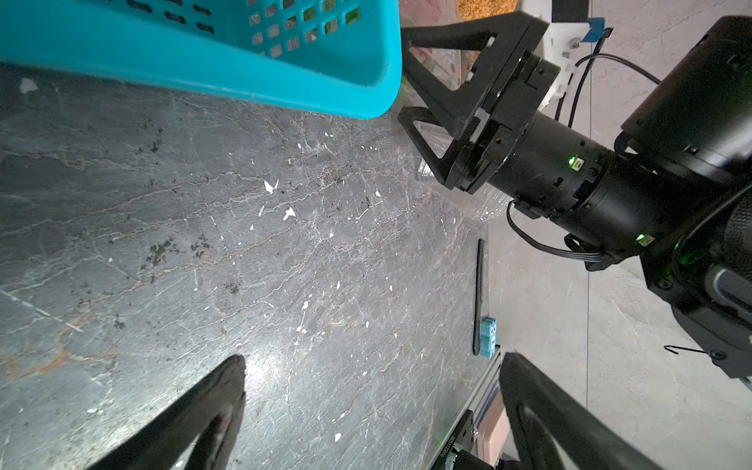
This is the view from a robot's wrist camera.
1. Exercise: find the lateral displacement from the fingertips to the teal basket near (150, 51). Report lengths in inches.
2.1 inches to the left
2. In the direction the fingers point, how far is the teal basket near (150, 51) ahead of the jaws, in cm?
roughly 0.9 centimeters
